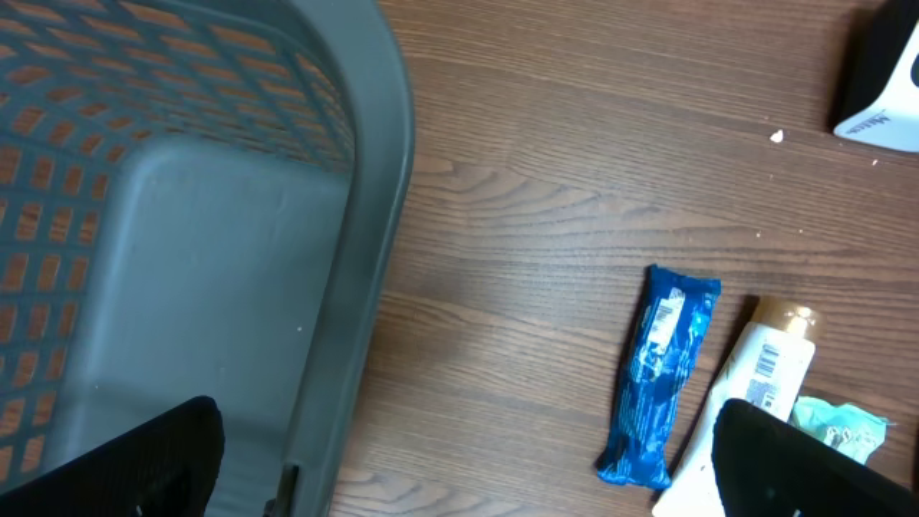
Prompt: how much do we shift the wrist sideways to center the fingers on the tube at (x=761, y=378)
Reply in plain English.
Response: 24.1cm to the right, roughly.

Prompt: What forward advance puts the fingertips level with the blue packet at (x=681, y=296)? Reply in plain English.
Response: 26.2cm forward.

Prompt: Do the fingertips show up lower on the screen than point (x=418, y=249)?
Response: Yes.

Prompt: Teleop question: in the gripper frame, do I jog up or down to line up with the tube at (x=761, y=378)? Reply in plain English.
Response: For pointing at the tube at (x=761, y=378), the required vertical shift in the gripper's own frame is down.

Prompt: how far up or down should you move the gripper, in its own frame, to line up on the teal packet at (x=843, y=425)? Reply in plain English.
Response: Approximately 21.2cm down.

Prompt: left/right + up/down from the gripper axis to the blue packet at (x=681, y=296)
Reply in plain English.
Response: It's 18.2cm to the right and 12.4cm down in the gripper's frame.

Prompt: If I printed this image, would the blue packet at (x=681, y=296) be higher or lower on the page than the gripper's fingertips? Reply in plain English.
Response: In the image, the blue packet at (x=681, y=296) appears higher than the gripper's fingertips.

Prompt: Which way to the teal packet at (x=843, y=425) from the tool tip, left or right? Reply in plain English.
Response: Right, no doubt.

